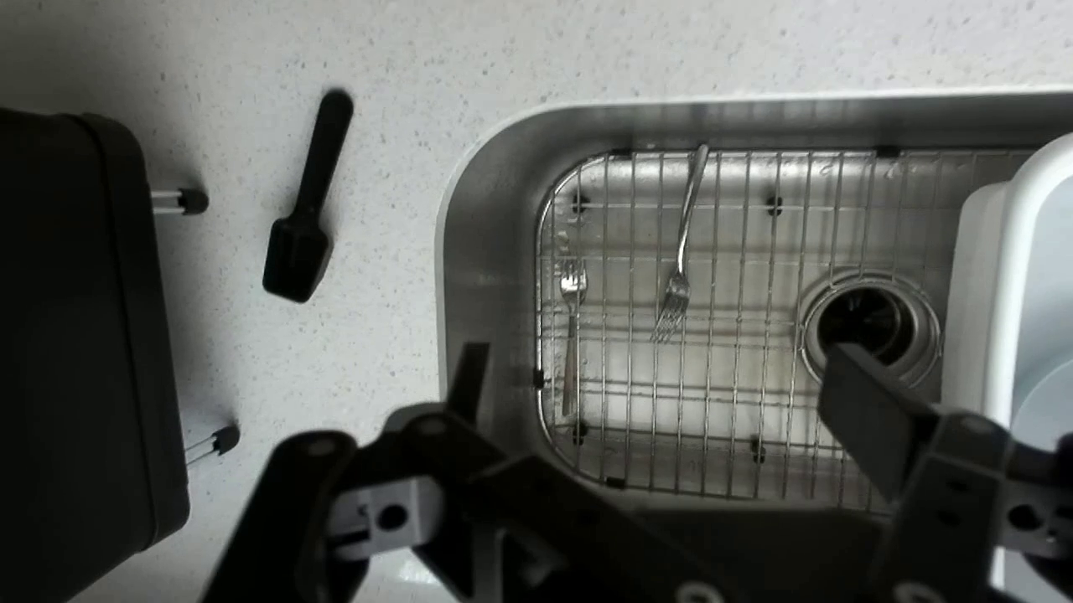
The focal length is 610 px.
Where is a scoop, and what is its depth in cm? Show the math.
Pixel: (299, 244)
Opposite edges: (290, 299), (326, 94)
Span in the image = sqrt((326 - 290)^2 + (299 - 94)^2) = 208 px
Actual span ≈ 14.5 cm
Depth = focal length * actual span / span in the image = 610 * 14.5 / 208 = 42.5 cm
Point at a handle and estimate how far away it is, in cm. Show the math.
Pixel: (337, 107)
Opposite edges: (305, 215), (341, 91)
Span in the image = sqrt((341 - 305)^2 + (215 - 91)^2) = 129 px
Actual span ≈ 8.9 cm
Depth = focal length * actual span / span in the image = 610 * 8.9 / 129 = 42.1 cm
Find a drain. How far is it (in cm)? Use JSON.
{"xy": [873, 312], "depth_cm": 60.8}
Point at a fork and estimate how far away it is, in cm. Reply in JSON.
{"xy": [676, 298], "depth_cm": 60.8}
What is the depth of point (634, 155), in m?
0.599
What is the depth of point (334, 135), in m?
0.424
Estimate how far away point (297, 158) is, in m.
0.444
